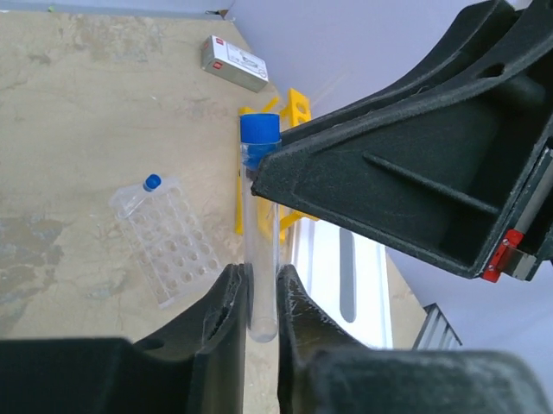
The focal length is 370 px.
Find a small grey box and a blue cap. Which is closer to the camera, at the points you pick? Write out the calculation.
Small grey box: at (228, 62), depth ≈ 61.0 cm
Blue cap: at (258, 124), depth ≈ 11.2 cm
Compare the depths: 11.2 < 61.0
Closer: blue cap
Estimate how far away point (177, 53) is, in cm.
59.1
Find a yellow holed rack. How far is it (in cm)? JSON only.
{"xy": [295, 114], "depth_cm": 56.1}
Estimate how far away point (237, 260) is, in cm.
48.9
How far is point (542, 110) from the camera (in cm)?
11.5
